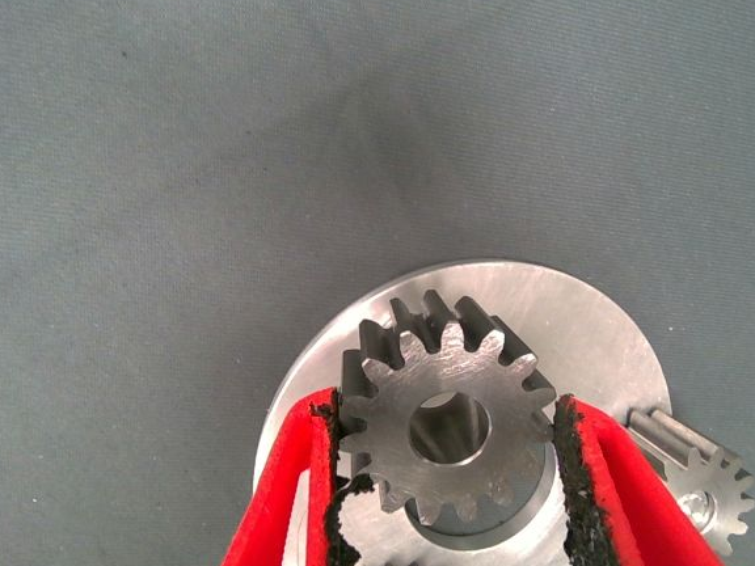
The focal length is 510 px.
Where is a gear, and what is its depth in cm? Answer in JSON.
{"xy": [420, 444], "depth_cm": 9.9}
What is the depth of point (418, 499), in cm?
10.0
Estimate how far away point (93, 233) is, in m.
0.133
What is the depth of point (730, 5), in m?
0.156
